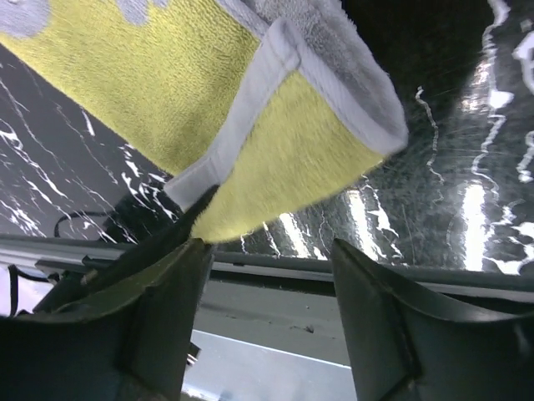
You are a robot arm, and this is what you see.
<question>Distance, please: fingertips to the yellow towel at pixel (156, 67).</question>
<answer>10.2 cm</answer>
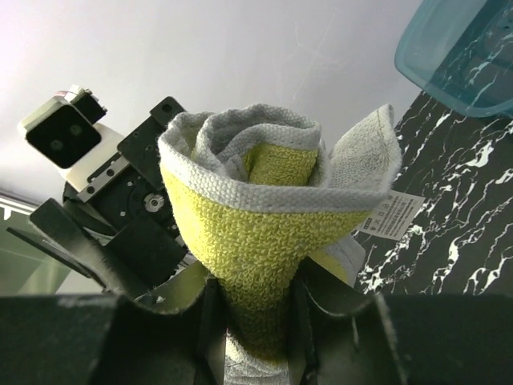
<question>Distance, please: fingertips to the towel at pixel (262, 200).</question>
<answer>7.3 cm</answer>
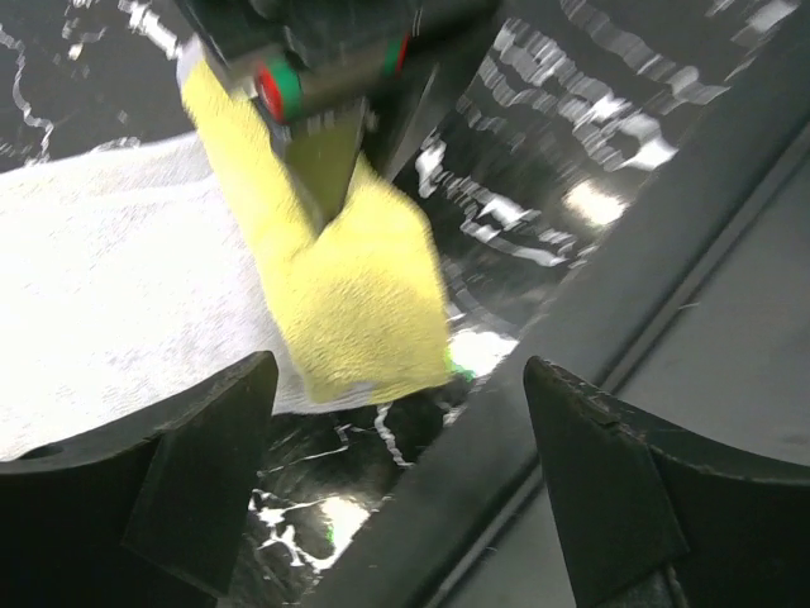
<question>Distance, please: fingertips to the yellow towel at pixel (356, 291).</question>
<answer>3.0 cm</answer>
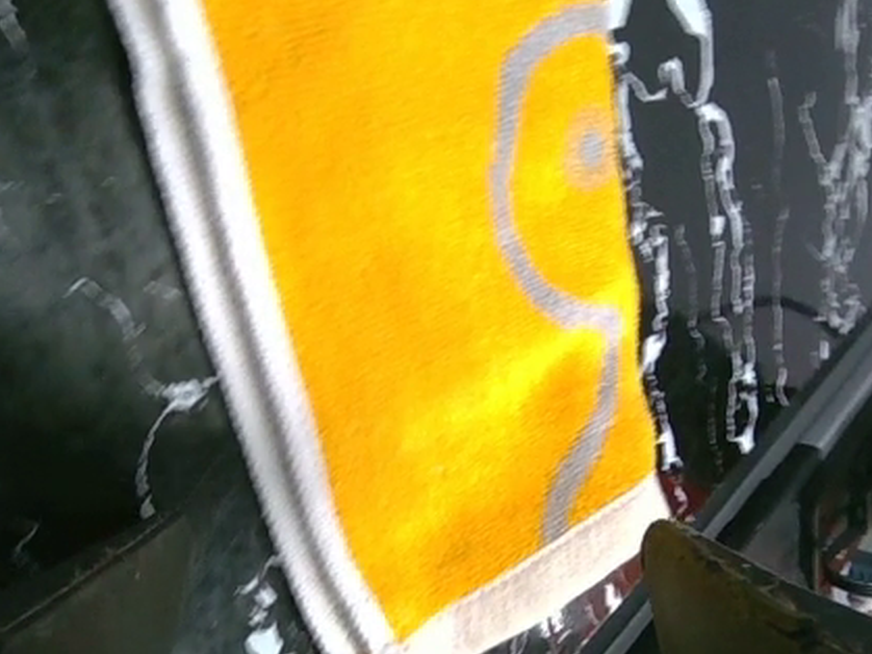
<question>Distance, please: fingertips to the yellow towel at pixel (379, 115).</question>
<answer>8.2 cm</answer>
